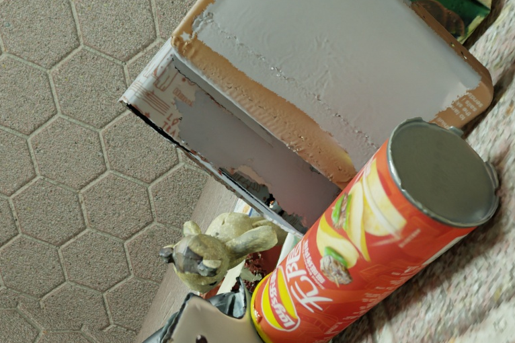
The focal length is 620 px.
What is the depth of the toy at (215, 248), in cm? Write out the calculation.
Endpoints: (181, 279), (270, 220)
True span ≈ 10.3 cm
Span in pixels = sqrt((270 - 181)^2 + (279 - 220)^2) = 107 px
Distance from the camera = focal length * true span / span in pixels = 620 * 10.3 / 107 = 59.7 cm
